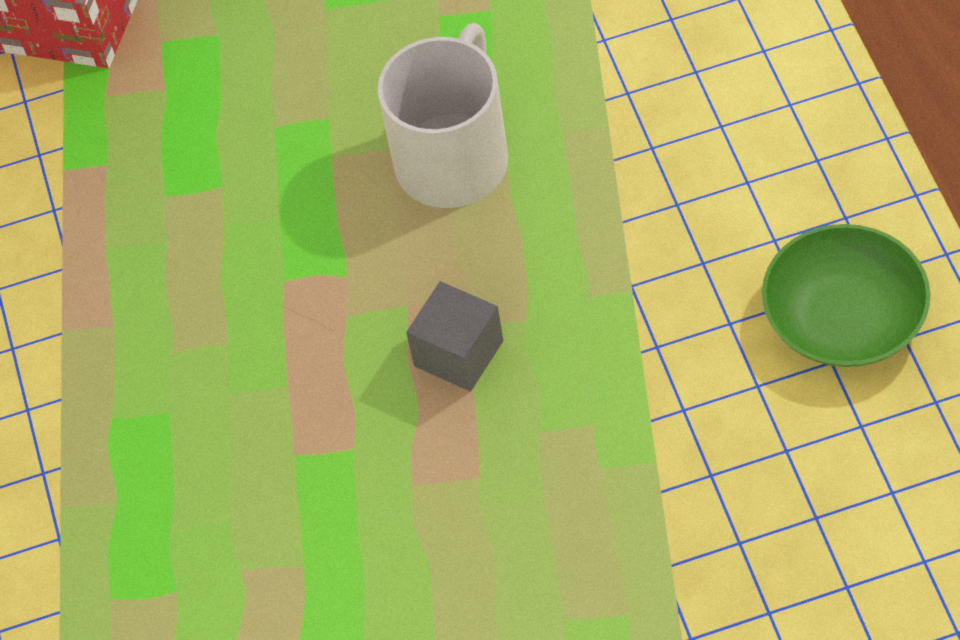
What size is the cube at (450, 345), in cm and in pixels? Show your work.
Physical size: about 6.1 cm
Endpoints: (436, 376), (473, 295)
Size in the image = sqrt((473 - 436)^2 + (376 - 295)^2) = 89 px
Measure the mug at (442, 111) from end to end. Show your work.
Physical size: about 11.9 cm
Endpoints: (427, 38), (463, 205)
Size in the image = sqrt((463 - 427)^2 + (205 - 38)^2) = 171 px
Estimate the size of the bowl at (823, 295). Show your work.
Physical size: about 11.0 cm
Endpoints: (762, 295), (930, 295)
Size in the image = 930 - 762 = 168 px
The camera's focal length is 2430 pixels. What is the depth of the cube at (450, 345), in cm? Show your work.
Distance = focal length * physical size / size in the image = 2430 * 6.1 / 89 = 166.6 cm
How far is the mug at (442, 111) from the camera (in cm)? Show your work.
Distance = focal length * physical size / size in the image = 2430 * 11.9 / 171 = 169.1 cm
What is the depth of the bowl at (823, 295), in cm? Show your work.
Distance = focal length * physical size / size in the image = 2430 * 11.0 / 168 = 159.1 cm
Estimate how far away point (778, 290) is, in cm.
163.4
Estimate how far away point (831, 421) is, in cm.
159.4
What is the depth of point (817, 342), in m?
1.621
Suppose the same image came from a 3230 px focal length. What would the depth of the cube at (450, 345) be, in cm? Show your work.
Distance = focal length * physical size / size in the image = 3230 * 6.1 / 89 = 221.4 cm
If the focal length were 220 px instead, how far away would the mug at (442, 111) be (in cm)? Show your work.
Distance = focal length * physical size / size in the image = 220 * 11.9 / 171 = 15.3 cm
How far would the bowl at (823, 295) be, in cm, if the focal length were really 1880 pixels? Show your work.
Distance = focal length * physical size / size in the image = 1880 * 11.0 / 168 = 123.1 cm
